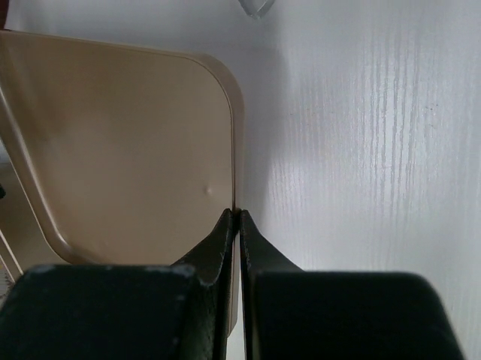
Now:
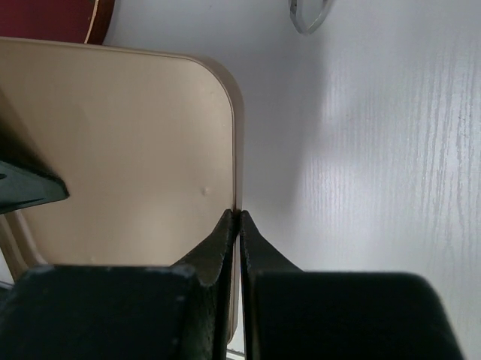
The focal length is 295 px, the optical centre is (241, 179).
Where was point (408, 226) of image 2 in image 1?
[379, 223]
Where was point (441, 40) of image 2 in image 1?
[405, 22]
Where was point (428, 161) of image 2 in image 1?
[396, 155]
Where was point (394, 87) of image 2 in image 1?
[357, 76]
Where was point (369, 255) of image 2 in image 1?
[340, 256]
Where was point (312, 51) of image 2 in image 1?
[264, 37]
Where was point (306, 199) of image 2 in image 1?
[270, 204]
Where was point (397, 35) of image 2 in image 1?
[358, 17]
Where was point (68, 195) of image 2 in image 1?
moved
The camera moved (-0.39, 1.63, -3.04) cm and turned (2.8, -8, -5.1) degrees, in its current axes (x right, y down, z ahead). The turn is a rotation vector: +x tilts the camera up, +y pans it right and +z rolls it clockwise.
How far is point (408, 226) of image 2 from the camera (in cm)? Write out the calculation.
In image 1: (379, 223)
Lens distortion: small
Corrected for the turn = (379, 223) rotated by (-2.8, 8, 5.1) degrees = (429, 257)
Shift in y = 257 - 226 = 31 px
Pixels from centre = 257 - 179 = 78 px
Depth = (focal length * move down - pixels from centre * move ahead) / shift = (295 * 1.63 - 78 * (-3.04)) / 31 = (480.85 - (-237.12)) / 31 = 717.97 / 31 = 23.2 cm
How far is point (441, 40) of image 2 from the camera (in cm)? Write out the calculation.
In image 1: (405, 22)
Lens distortion: small
Corrected for the turn = (405, 22) rotated by (-2.8, 8, 5.1) degrees = (473, 44)
Shift in x = 473 - 441 = 32 px
Pixels from centre = 473 - 241 = 232 px
Depth = (focal length * move right - pixels from centre * move ahead) / shift = (295 * (-0.39) - 232 * (-3.04)) / 32 = (-115.05 - (-705.28)) / 32 = 590.23 / 32 = 18.4 cm
